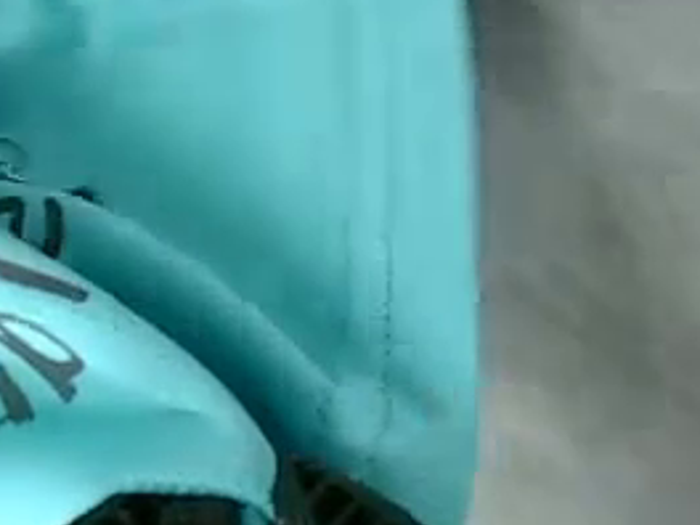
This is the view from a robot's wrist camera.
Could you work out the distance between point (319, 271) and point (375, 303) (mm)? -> 10 mm
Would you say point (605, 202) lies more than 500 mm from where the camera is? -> No
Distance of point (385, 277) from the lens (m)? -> 0.182 m
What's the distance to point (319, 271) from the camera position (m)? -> 0.183 m
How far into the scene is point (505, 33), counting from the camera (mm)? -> 202 mm
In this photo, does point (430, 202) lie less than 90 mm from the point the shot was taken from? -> No
